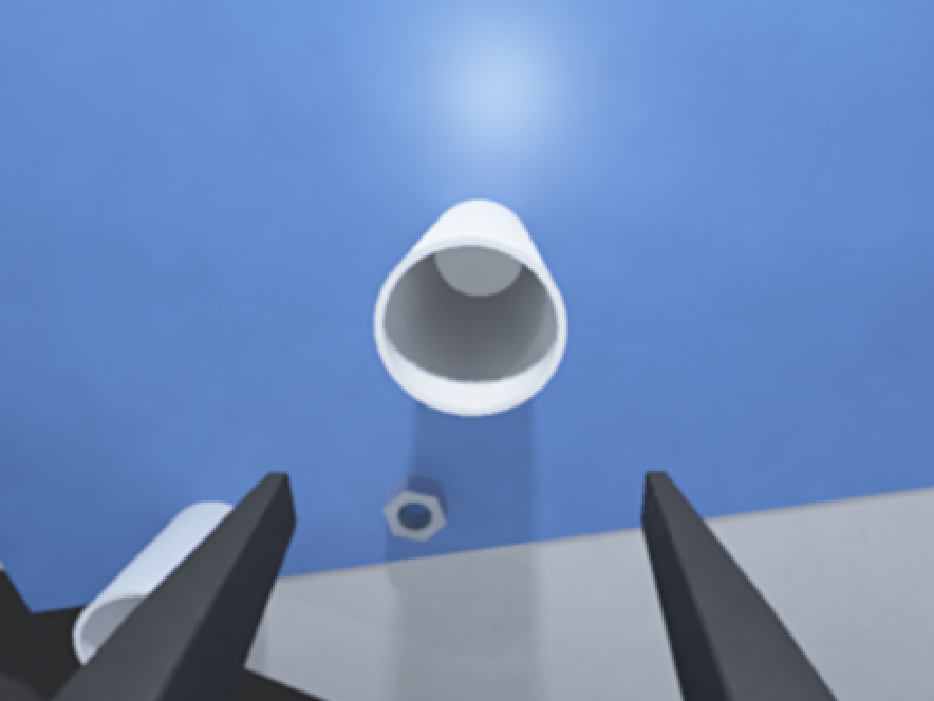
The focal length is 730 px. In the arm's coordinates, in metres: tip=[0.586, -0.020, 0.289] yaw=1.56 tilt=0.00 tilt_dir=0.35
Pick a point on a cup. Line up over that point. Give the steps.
Cup: pixel (472, 313)
Spot straight below the gripper: (487, 252)
Offset right in the picture ≈ -0.008 m
Offset up in the picture ≈ -0.024 m
Picture right, in the arm's axes = (cos(yaw), sin(yaw)) = (cos(1.56), sin(1.56)) = (0.011, 1.000)
Picture up, in the arm's axes = (-sin(yaw), cos(yaw)) = (-1.000, 0.011)
Move = offset right × picture right + offset up × picture up = -0.008 × (0.011, 1.000) + (-0.024) × (-1.000, 0.011) = (0.024, -0.008) m
Goal = tip + move = (0.586, -0.020) + (0.024, -0.008) = (0.610, -0.028) m
Distance to move = √(0.024² + (-0.008)²) = 0.025 m
Lined up before the move (within 0.02 m)? 0.025 ≥ 0.02, so no
